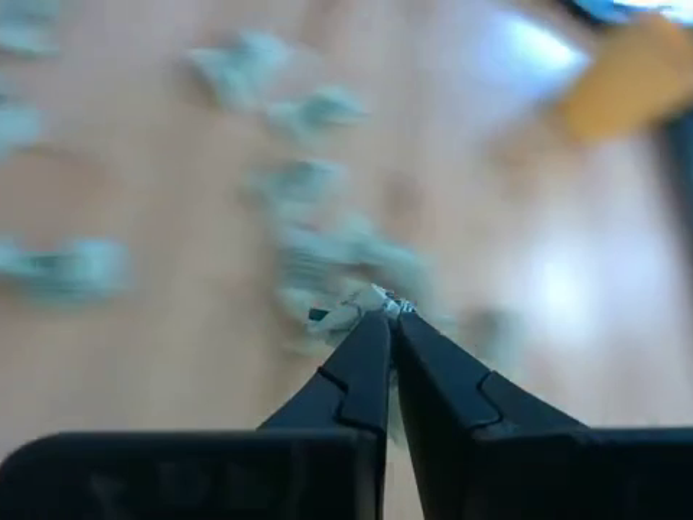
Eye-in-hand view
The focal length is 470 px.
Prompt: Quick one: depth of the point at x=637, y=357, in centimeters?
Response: around 34.0cm

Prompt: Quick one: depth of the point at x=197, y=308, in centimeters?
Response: around 20.2cm

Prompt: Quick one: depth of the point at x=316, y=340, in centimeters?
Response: around 21.5cm

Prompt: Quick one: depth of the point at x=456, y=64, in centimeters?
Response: around 37.7cm

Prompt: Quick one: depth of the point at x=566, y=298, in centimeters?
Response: around 32.6cm

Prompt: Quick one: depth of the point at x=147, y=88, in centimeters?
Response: around 23.1cm

